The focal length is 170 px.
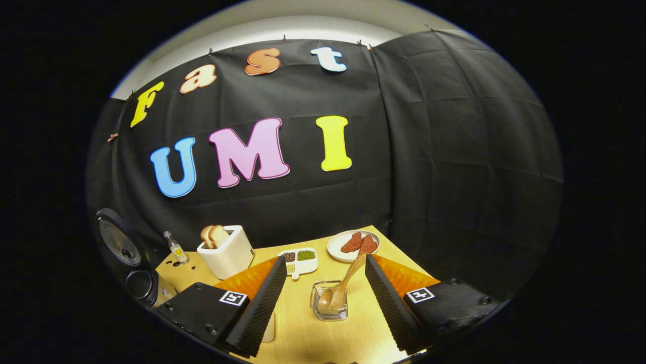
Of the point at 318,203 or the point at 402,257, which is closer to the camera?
the point at 402,257

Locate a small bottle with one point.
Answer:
(175, 247)

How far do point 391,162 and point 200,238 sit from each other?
122.4 cm

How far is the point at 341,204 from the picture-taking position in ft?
2.79

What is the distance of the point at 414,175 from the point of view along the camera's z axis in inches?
33.03

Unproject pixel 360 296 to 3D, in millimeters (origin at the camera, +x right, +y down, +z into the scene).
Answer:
(97, 333, 326)

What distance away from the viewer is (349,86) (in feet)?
2.65

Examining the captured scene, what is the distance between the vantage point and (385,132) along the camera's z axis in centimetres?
92.3

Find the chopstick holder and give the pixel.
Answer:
[331, 315]

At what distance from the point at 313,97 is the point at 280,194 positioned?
0.59m

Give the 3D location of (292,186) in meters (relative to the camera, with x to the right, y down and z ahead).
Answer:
(-0.148, 0.005, 0.745)

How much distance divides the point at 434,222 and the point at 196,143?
1.33 m

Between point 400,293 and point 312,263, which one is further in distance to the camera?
point 312,263

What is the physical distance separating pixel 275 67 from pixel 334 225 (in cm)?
105.4

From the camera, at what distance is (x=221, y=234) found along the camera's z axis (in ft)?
1.47

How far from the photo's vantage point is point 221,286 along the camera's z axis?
7.1 centimetres

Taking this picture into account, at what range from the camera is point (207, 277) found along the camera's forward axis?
404 millimetres

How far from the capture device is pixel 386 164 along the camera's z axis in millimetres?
937

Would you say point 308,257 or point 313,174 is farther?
point 313,174

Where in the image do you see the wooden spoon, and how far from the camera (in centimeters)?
(343, 285), 27.4 centimeters
